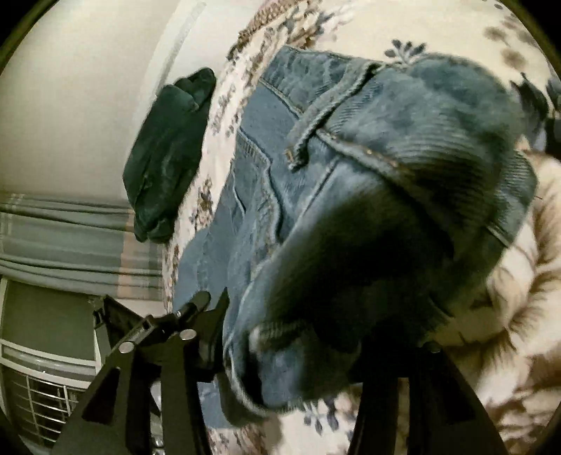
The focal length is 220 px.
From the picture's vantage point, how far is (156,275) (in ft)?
4.90

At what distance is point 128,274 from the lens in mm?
1353

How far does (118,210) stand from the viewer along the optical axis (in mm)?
1643

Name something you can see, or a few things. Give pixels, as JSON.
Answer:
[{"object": "dark garment", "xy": [168, 154]}]

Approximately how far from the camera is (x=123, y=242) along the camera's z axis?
4.897 ft

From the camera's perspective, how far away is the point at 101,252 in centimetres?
132.1

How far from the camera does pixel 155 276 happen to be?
4.864 ft

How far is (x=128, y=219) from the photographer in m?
1.64

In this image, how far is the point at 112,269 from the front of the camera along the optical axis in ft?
4.25
